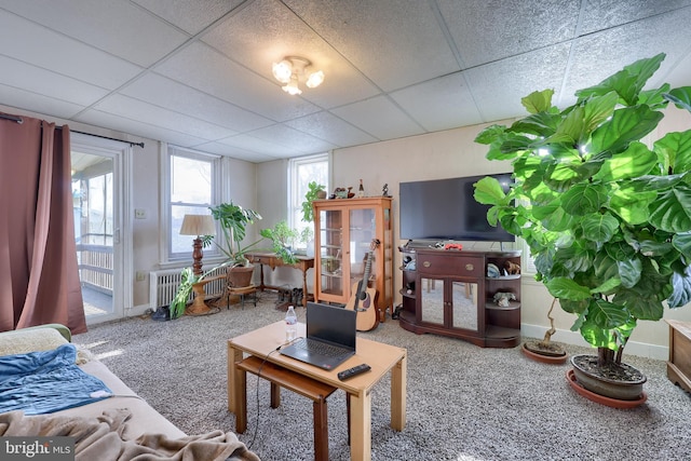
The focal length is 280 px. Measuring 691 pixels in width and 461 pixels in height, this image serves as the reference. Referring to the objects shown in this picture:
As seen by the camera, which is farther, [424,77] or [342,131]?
[342,131]

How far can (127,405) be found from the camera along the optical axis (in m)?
1.20

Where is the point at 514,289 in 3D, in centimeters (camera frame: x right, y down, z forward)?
(172, 60, 285)

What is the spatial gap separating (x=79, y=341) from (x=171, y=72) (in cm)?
269

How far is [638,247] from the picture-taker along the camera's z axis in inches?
50.7

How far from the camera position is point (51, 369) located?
1.39m

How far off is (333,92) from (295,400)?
2.33 metres

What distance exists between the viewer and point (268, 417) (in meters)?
1.71

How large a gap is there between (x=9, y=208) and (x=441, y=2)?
3924 mm

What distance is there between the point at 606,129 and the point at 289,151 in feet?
12.0

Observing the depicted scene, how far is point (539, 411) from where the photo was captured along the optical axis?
1.75 meters

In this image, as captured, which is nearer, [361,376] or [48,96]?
[361,376]

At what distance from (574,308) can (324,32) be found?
205cm

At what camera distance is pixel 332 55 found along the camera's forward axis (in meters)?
1.81

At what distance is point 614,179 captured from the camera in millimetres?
1226

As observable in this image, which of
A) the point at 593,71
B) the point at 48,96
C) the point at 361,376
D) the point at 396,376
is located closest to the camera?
the point at 361,376

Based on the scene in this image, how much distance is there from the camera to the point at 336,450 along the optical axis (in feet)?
4.75

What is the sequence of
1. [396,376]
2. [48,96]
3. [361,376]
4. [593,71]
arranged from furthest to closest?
[48,96], [593,71], [396,376], [361,376]

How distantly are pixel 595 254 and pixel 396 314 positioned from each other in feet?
7.66

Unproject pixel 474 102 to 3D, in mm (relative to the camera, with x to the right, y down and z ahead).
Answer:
(1153, -1149, 2504)

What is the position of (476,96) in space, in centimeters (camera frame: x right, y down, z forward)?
(112, -114, 239)

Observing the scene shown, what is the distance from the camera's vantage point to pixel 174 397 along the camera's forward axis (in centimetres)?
188

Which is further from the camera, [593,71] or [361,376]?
[593,71]
